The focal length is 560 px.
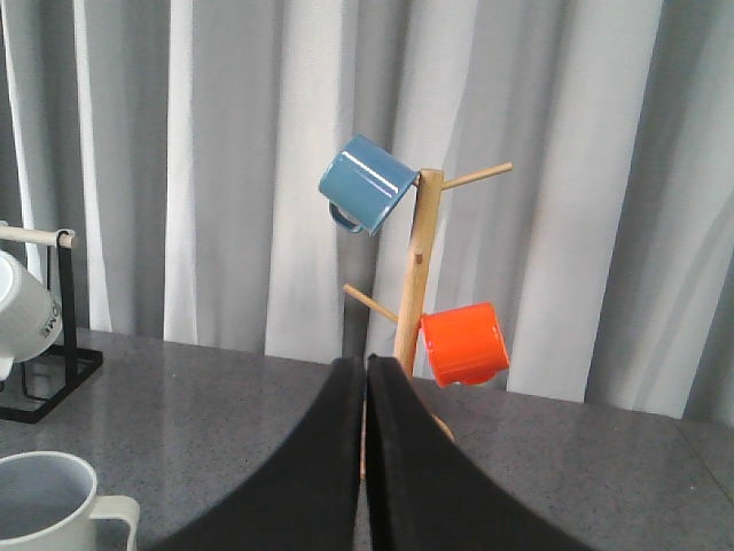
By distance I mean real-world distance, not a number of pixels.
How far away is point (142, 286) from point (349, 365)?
2.335 feet

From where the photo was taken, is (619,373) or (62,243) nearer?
(62,243)

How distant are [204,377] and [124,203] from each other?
24.1cm

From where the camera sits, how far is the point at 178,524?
459 millimetres

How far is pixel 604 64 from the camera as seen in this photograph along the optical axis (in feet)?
1.89

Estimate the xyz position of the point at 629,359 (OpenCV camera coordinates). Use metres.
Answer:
(0.323, 0.118, 0.691)

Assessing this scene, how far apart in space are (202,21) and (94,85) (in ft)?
0.49

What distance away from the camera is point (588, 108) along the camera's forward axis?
0.59 m

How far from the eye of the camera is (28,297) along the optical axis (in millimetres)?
525

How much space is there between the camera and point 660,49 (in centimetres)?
59.2

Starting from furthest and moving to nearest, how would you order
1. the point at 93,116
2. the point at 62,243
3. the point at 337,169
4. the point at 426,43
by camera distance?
1. the point at 93,116
2. the point at 426,43
3. the point at 62,243
4. the point at 337,169

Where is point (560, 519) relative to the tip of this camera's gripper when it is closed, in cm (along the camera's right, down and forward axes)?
(17.3, 19.8, 39.3)

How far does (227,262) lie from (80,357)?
0.20 metres

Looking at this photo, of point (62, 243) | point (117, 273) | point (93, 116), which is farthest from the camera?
point (117, 273)

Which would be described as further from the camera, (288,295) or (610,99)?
(288,295)

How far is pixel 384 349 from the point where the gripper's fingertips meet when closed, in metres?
0.61

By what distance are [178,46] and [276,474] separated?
2.044 feet

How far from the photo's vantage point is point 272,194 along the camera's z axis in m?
0.69

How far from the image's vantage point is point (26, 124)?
0.67 metres

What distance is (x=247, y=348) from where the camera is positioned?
75.5 cm

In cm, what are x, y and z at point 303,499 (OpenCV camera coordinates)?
(-0.7, 2.8, 6.6)

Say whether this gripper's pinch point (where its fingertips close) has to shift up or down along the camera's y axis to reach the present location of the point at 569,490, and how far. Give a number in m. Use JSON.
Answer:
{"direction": "down", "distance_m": 0.188}

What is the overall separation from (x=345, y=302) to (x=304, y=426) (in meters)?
0.64

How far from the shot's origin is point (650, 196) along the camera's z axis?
634 millimetres

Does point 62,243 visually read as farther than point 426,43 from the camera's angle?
No

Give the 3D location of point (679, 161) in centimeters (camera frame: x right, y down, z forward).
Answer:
(33.9, -10.8, 61.1)

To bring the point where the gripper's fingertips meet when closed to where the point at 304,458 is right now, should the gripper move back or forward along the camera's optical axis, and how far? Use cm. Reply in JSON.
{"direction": "back", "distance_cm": 4.0}
